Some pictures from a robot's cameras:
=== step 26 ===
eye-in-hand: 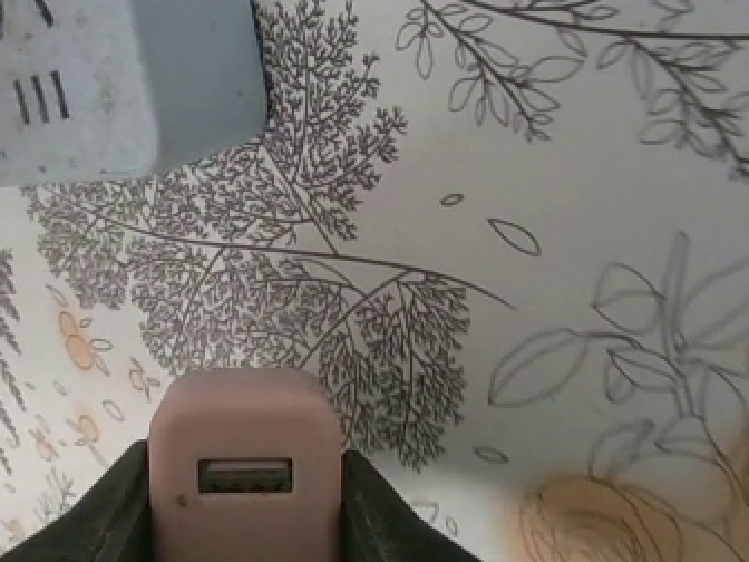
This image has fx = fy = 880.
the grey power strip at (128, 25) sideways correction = Left 1.8 cm
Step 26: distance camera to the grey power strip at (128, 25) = 12.7 cm
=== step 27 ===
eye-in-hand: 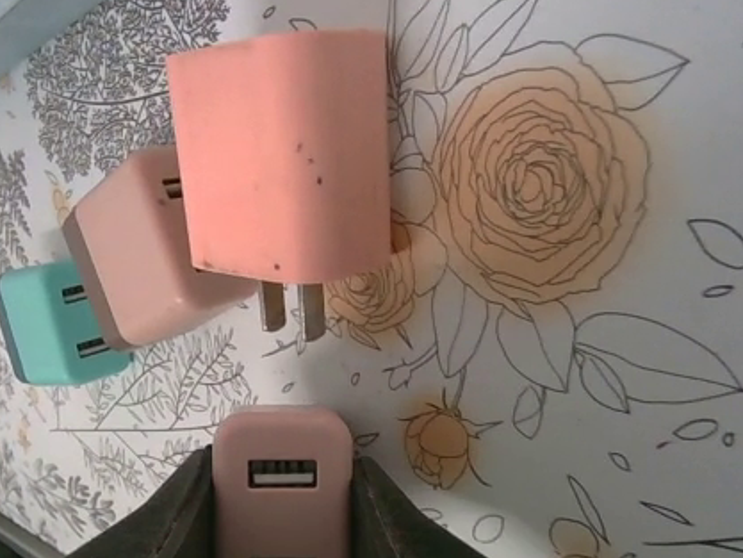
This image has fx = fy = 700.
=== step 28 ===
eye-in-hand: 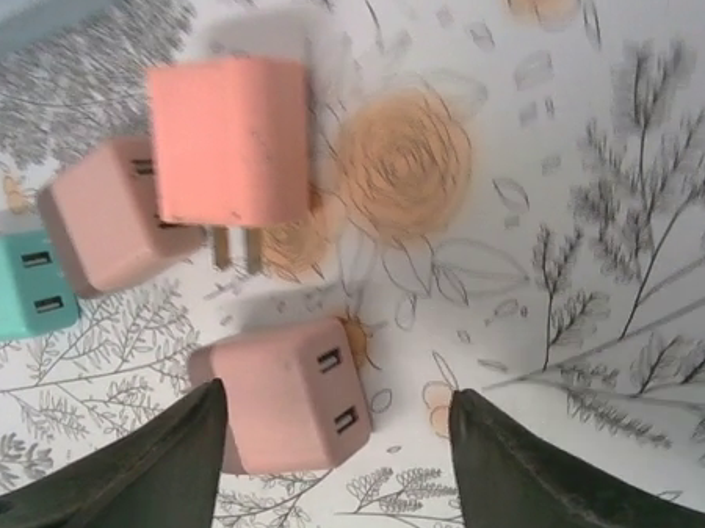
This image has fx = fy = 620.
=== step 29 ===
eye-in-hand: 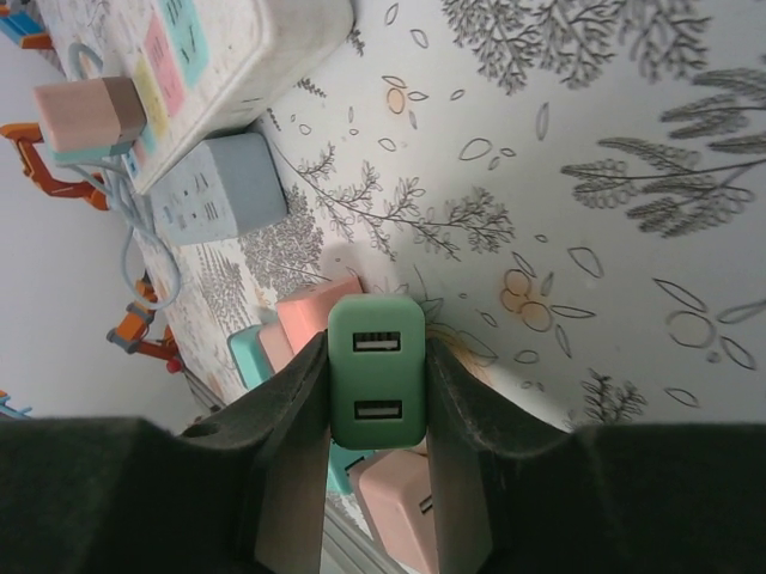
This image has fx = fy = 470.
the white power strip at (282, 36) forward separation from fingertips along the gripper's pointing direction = 4.5 cm
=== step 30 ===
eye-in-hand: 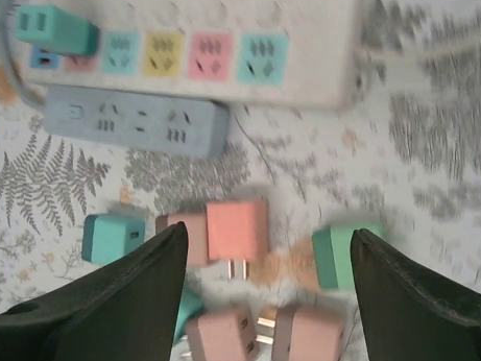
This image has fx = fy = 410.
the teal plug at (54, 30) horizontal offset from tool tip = Left 15.9 cm
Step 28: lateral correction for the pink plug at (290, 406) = Left
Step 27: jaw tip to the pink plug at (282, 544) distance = 2.5 cm
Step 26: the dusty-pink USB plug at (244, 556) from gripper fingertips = 3.1 cm
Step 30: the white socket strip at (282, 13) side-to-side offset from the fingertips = Right 0.7 cm
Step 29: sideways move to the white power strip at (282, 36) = Left 2.5 cm
